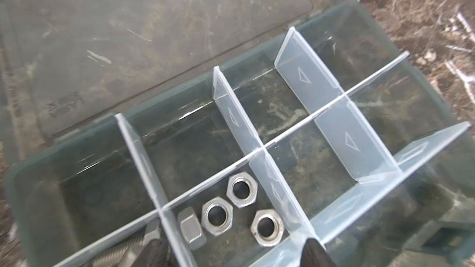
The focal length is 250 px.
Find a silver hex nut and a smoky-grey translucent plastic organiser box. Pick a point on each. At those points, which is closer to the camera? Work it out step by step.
Silver hex nut: at (266, 227), depth ≈ 19.7 cm
Smoky-grey translucent plastic organiser box: at (184, 63), depth ≈ 24.3 cm
Compare the depths: 19.7 < 24.3
Answer: silver hex nut
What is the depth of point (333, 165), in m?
0.222
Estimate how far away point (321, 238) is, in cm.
15.0
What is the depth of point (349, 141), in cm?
19.9
